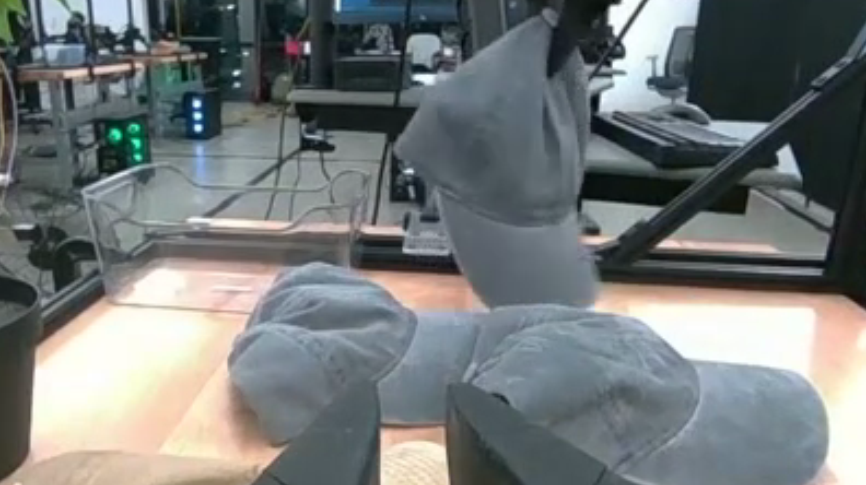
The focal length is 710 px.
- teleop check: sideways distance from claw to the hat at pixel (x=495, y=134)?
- right by 0.097 meters
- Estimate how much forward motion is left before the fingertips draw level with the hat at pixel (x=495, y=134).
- about 0.401 meters
